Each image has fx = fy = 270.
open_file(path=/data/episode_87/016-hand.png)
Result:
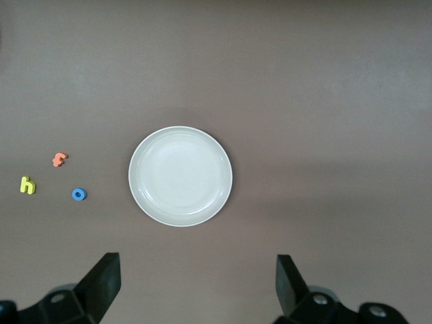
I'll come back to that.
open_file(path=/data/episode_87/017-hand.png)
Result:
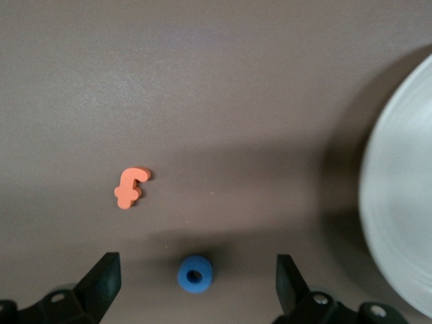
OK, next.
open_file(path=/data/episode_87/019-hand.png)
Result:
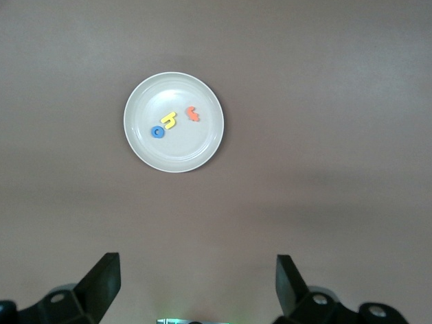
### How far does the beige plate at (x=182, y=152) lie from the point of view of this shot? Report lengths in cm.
55.8

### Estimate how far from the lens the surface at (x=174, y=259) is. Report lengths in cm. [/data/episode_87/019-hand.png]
62.2

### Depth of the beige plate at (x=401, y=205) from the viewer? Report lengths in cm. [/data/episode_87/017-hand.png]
17.4

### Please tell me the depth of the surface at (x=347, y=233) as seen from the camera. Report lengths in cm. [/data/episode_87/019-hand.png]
60.0

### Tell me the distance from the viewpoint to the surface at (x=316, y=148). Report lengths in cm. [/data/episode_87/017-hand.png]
18.0

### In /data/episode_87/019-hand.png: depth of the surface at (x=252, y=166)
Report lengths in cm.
56.9

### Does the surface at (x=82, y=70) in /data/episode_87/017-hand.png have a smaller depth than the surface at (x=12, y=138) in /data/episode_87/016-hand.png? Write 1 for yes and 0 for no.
1

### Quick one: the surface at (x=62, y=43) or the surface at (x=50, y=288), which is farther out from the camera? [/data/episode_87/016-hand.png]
surface at (x=50, y=288)

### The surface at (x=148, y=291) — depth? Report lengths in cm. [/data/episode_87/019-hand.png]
64.3

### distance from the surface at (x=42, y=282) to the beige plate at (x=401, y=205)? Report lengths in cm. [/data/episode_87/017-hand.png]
26.6

